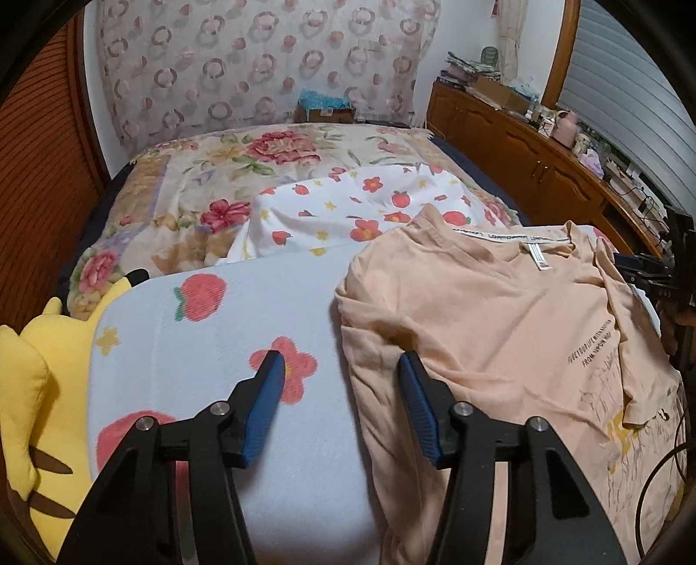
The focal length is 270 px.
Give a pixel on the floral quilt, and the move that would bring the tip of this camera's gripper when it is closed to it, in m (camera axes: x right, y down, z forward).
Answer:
[209,187], offset (-0.383, -0.341, 0.546)

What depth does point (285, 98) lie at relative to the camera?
4.574ft

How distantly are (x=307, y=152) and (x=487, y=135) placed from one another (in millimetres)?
1218

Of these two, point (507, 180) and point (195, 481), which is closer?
point (195, 481)

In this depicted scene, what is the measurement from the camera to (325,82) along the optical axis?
137.1 cm

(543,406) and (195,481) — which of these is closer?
(195,481)

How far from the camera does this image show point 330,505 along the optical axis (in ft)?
0.30

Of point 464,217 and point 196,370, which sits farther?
point 464,217

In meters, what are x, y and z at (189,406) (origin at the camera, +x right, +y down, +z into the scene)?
(-0.076, 0.057, 0.111)

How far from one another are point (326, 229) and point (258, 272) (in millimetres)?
301

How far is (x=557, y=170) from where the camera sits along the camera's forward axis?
91.2 cm

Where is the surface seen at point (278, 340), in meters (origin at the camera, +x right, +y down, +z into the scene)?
(-0.033, 0.026, 0.139)

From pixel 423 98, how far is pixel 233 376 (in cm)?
224.0

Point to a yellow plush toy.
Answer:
[39,383]

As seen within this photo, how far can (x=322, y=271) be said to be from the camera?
0.555 feet

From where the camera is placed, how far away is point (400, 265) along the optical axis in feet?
0.56

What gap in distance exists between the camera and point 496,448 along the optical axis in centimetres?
6.0

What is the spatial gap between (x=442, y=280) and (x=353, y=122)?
1644 millimetres

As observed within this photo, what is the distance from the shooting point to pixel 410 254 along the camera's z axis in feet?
0.59
